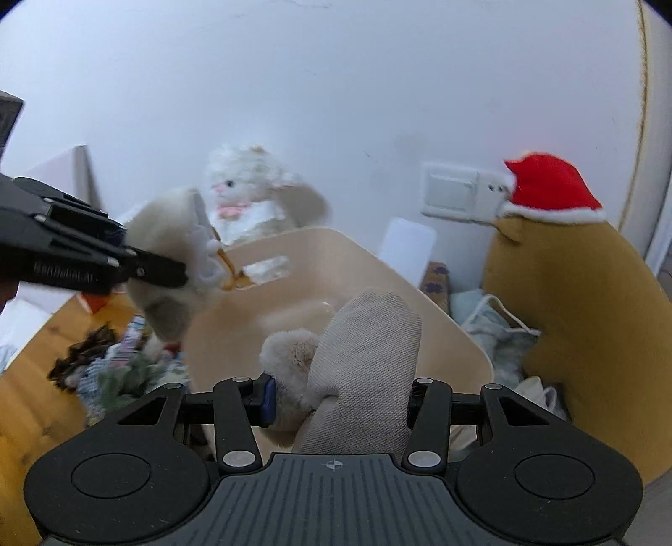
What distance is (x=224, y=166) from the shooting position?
42.2 cm

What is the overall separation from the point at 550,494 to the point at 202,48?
637mm

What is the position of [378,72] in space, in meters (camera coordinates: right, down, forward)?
(0.066, -0.333, 0.377)

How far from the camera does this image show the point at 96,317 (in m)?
0.450

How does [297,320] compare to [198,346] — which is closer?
[198,346]

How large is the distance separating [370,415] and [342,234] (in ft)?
1.000

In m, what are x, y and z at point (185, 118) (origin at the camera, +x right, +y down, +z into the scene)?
(-0.277, -0.331, 0.471)

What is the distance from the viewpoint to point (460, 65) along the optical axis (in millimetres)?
342

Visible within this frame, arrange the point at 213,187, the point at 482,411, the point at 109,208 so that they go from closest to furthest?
the point at 482,411
the point at 213,187
the point at 109,208

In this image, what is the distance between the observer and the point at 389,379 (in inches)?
3.87

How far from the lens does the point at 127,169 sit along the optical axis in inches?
21.93

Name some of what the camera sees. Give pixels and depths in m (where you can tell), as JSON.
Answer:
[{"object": "round wooden table", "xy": [25, 403]}, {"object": "beige knit-and-fleece mitten", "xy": [361, 349], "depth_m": 0.107}]

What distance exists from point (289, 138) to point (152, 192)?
13.70 inches

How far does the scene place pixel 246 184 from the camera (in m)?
0.431

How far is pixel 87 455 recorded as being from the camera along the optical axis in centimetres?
4.6

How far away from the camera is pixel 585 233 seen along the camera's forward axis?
294 millimetres

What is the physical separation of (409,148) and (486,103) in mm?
145

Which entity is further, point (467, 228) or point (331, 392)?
point (467, 228)
